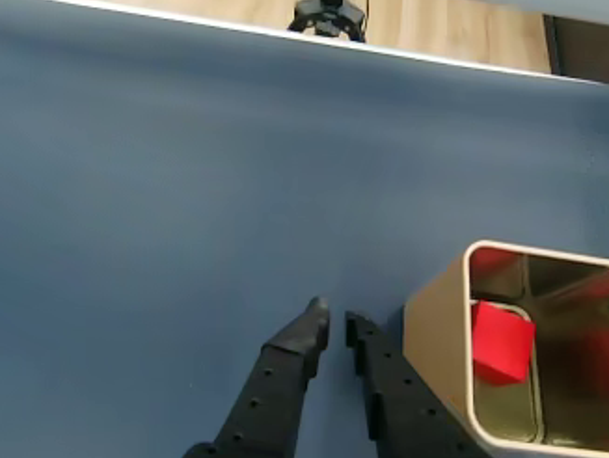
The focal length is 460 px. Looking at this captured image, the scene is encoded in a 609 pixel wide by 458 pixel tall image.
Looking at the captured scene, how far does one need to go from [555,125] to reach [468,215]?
0.340ft

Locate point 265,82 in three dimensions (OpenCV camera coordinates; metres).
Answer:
(-0.027, -0.101, 0.315)

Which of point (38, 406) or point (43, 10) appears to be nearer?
point (38, 406)

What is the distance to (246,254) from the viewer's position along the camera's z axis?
0.896 ft

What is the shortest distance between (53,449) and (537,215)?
0.972 feet

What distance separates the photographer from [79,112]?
0.292 meters

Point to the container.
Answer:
(561, 445)

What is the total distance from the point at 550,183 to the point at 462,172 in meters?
0.059

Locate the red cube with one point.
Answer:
(500, 341)

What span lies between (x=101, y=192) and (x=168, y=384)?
0.120 meters

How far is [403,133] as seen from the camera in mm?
308

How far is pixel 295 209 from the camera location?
28.6 cm

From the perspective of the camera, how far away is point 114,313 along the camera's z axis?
0.823 ft

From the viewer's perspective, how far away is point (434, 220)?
0.285 meters

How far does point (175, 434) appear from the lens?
0.738ft

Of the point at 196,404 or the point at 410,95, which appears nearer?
the point at 196,404

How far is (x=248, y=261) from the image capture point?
0.892 feet

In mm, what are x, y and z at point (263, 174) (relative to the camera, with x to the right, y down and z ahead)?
(-26, -35, 292)

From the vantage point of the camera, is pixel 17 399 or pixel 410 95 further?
pixel 410 95
